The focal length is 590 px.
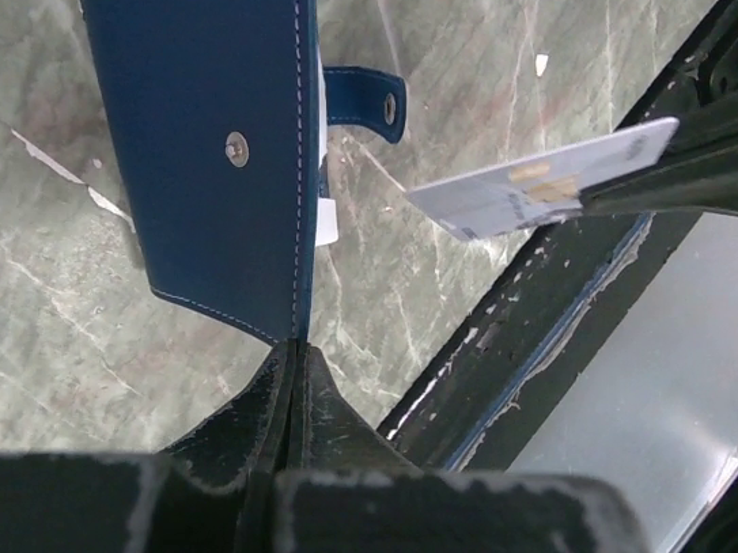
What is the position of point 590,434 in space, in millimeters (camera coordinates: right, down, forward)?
(165, 118, 449)

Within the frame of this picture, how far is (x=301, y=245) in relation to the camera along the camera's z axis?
140mm

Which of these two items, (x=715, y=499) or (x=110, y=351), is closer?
(x=110, y=351)

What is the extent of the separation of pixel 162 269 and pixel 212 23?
0.083m

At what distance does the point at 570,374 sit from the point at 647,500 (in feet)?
0.902

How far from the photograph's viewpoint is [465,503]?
0.107ft

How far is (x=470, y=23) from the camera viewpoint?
249 mm

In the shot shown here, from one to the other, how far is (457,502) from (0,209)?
0.184m

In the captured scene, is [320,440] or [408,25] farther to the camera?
[408,25]

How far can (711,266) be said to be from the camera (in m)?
0.462

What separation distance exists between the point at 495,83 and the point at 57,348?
0.212m

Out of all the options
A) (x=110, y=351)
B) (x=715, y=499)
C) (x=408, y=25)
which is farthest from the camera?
(x=715, y=499)

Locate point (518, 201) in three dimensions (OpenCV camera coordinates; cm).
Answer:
(4.2, -2.1, 17.0)

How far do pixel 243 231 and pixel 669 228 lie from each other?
1.096ft

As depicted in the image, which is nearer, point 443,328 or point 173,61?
point 173,61

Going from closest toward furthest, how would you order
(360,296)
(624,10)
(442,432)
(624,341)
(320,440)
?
(320,440), (360,296), (624,10), (442,432), (624,341)

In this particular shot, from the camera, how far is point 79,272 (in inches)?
7.52

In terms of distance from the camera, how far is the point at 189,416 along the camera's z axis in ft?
0.781

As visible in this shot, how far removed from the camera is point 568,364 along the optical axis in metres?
0.388

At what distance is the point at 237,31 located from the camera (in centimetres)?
13.1

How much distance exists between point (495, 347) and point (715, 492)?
533mm

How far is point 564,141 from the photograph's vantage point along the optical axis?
0.311 metres

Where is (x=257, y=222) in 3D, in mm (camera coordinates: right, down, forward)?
(-29, -14, 148)
